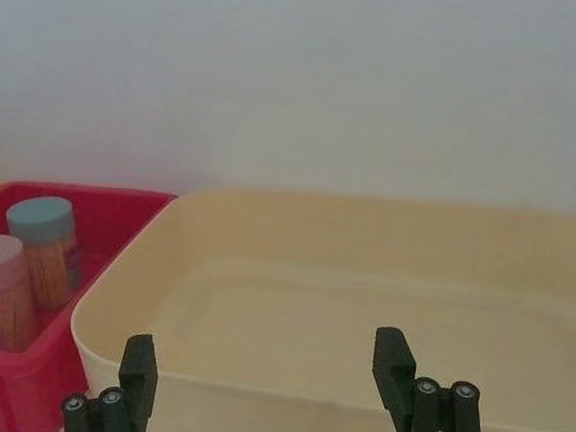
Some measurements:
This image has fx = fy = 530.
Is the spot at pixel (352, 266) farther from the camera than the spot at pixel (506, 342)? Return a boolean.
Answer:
True
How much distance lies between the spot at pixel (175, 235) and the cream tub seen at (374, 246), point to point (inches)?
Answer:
6.8 inches
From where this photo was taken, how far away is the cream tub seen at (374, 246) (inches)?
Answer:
18.5 inches
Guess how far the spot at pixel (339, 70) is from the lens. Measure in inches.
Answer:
17.1 inches
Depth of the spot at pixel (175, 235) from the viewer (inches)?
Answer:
17.4 inches
